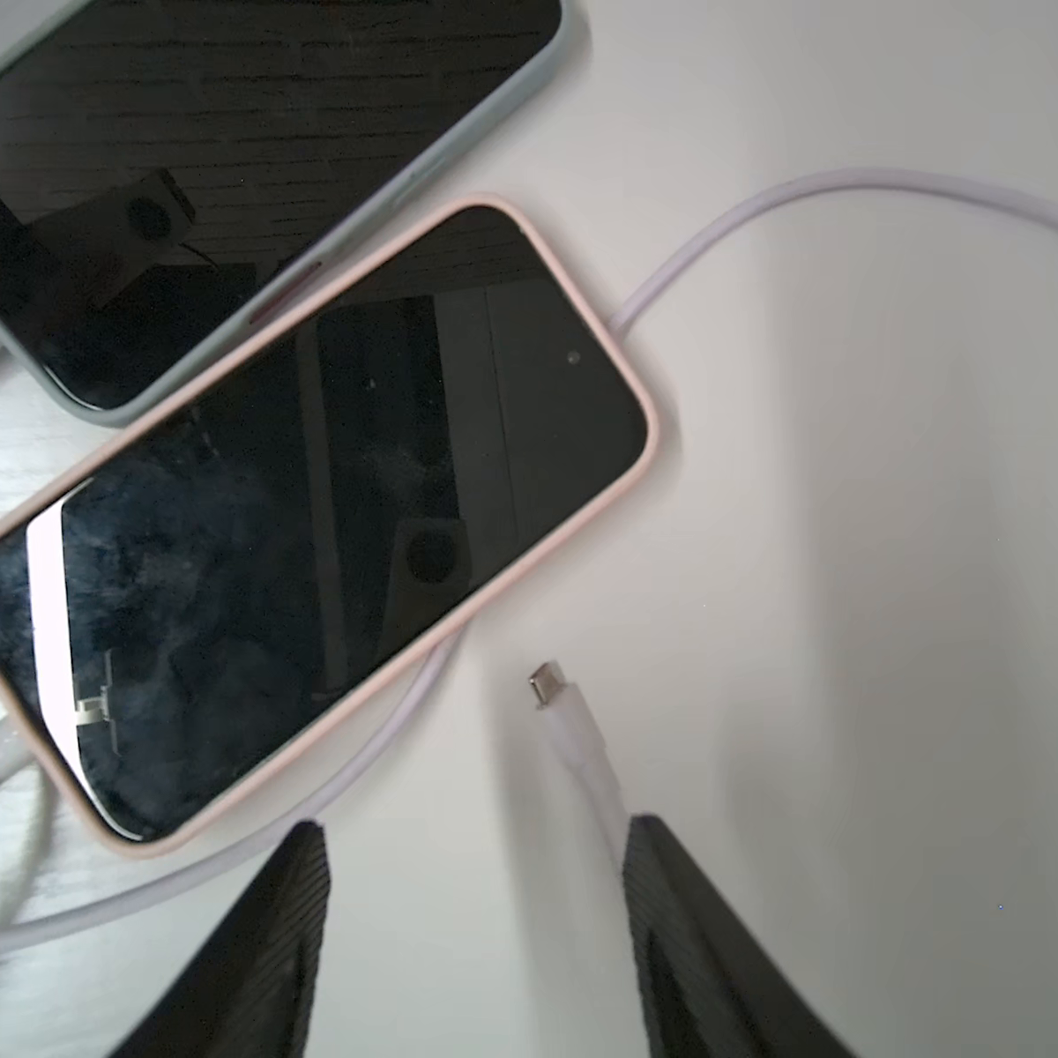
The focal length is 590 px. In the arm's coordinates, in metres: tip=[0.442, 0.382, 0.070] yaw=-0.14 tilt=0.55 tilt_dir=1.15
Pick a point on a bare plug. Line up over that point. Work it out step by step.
Bare plug: pixel (545, 682)
Going straight down, the gripper lands at: (448, 747)
Error right in the picture ≈ 0.024 m
Error up in the picture ≈ 0.015 m
Picture right, in the arm's axes = (cos(yaw), sin(yaw)) = (cos(-0.14), sin(-0.14)) = (0.990, -0.140)
Picture up, in the arm's axes = (-sin(yaw), cos(yaw)) = (0.140, 0.990)
Move = error right × picture right + error up × picture up = 0.024 × (0.990, -0.140) + 0.015 × (0.140, 0.990) = (0.026, 0.011) m
Goal = tip + move = (0.442, 0.382) + (0.026, 0.011) = (0.468, 0.393) m
Length of the move = √(0.026² + 0.011²) = 0.028 m
Lined up already (within 0.02 m)? 0.028 ≥ 0.02, so no
